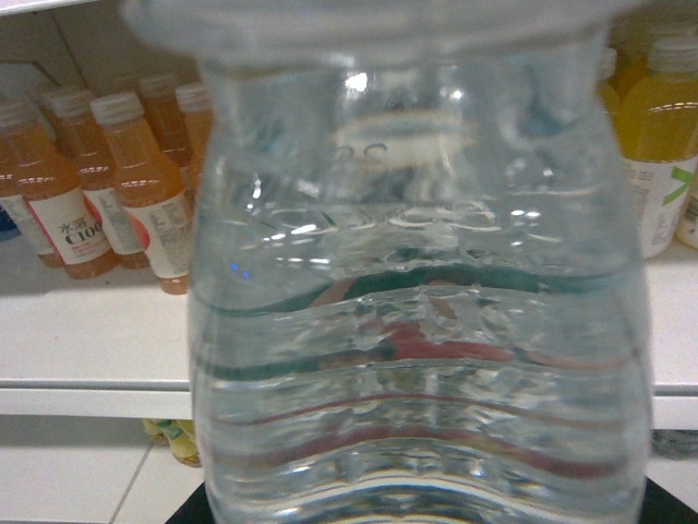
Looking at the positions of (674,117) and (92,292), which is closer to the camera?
(674,117)

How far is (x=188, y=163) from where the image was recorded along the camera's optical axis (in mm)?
440

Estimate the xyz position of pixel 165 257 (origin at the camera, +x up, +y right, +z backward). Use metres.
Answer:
(0.014, -0.191, -0.432)

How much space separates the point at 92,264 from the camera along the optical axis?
50.4 centimetres

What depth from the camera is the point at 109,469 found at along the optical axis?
2.117 feet

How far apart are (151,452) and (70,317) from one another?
1.000 ft

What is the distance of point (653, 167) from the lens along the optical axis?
35.4 centimetres

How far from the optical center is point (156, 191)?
0.400 metres

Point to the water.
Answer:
(420, 307)

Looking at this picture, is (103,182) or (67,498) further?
(67,498)

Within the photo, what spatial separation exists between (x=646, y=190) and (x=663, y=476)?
39.6cm

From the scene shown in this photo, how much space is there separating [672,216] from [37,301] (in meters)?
0.662

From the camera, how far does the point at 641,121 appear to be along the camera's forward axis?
347mm

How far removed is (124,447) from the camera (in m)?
0.673

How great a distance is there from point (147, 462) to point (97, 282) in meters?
0.309

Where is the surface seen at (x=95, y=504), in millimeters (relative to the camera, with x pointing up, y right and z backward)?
(-326, -366, -604)

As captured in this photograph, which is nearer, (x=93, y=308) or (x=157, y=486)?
(x=93, y=308)

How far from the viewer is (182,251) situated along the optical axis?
435 millimetres
